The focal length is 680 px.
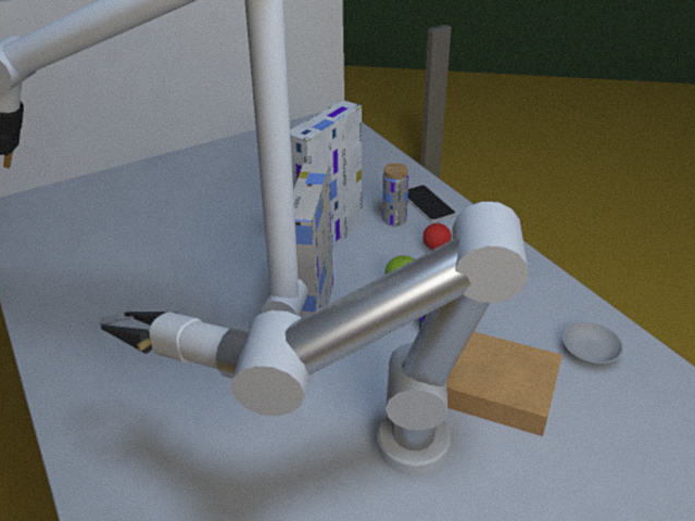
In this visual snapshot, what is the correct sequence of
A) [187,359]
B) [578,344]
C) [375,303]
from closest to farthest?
[375,303] < [187,359] < [578,344]

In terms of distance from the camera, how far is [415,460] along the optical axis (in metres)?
1.099

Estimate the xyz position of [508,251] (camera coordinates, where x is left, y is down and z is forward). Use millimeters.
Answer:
(-197, -11, 836)

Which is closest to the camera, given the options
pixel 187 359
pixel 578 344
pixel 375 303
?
pixel 375 303

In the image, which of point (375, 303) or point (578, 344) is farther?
point (578, 344)

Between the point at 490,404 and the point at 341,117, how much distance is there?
668mm

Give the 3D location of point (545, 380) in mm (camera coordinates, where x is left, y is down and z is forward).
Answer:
(-350, 212, 1206)

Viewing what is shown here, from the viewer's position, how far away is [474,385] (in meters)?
1.199

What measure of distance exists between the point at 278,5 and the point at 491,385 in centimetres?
72.1

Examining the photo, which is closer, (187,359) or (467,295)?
(467,295)

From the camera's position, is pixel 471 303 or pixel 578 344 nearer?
pixel 471 303

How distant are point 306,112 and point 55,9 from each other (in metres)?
0.787

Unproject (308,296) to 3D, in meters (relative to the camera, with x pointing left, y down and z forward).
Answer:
(0.072, 0.068, 1.275)

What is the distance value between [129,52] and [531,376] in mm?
1307

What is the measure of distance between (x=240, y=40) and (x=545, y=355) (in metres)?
1.240

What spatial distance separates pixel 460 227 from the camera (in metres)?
0.901

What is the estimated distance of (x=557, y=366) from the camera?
48.52 inches

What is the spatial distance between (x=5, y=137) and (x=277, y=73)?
47.7cm

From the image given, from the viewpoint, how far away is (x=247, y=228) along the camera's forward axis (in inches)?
66.42

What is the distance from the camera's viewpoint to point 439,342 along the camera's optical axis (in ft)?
3.162

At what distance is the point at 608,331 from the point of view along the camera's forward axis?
52.98 inches

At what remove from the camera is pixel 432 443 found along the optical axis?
1.125 meters

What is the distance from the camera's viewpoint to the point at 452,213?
5.614 ft
